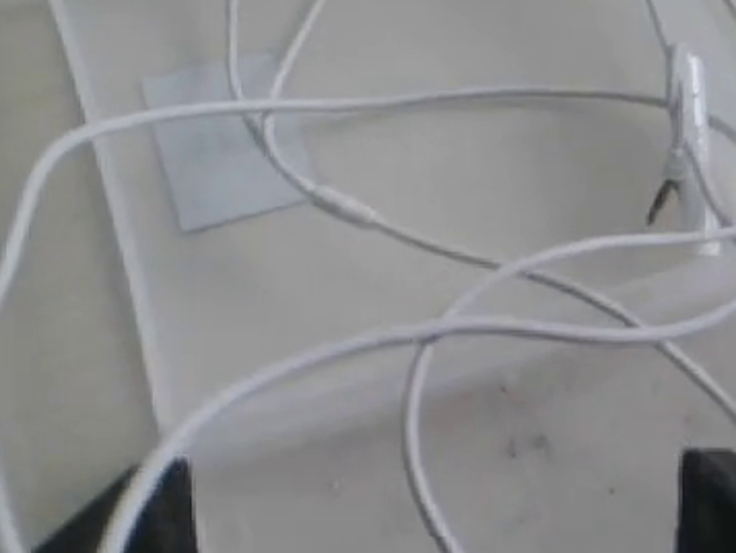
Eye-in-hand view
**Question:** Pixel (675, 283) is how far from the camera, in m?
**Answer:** It's 0.173 meters away.

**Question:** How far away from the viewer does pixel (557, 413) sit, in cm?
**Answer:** About 16.5 centimeters from the camera.

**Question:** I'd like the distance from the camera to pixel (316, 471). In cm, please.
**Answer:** 16.0 centimeters, roughly.

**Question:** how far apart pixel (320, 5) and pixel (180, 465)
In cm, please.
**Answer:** About 10.4 centimeters apart.

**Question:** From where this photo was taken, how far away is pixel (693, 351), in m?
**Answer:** The camera is 0.169 meters from pixel (693, 351).

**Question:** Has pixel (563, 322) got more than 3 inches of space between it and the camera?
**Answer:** Yes

